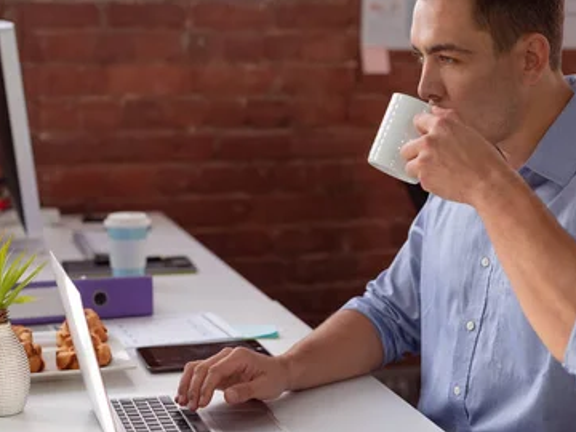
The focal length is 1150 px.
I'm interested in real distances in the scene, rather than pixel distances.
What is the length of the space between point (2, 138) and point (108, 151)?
741 mm

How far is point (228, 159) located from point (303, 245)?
13.7 inches

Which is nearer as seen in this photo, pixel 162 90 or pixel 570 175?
pixel 570 175

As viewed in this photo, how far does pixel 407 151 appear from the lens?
1424 mm

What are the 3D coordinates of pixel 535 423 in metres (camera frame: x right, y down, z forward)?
(0.32, 0.27, 1.49)

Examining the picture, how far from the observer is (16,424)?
146 centimetres

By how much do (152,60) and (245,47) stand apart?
0.87ft

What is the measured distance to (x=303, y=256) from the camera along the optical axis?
11.3 feet

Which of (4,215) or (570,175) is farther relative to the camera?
(4,215)

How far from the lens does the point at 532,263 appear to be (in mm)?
1277

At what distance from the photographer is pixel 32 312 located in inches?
77.0

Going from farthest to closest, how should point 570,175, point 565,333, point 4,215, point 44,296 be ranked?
point 4,215
point 44,296
point 570,175
point 565,333

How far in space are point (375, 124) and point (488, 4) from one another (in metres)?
1.83

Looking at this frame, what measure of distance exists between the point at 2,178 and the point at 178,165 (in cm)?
48

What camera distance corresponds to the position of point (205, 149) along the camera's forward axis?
3.30 meters

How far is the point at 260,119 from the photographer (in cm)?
332

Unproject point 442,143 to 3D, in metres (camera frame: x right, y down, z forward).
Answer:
(0.19, -0.09, 1.38)

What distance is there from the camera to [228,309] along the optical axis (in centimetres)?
210

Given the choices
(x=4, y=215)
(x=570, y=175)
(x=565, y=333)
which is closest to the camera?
(x=565, y=333)

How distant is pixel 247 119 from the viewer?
10.9ft

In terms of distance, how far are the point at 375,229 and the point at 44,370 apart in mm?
1937

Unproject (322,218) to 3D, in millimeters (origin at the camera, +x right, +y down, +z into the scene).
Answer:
(102, 7, 3427)

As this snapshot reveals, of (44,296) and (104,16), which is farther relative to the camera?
(104,16)
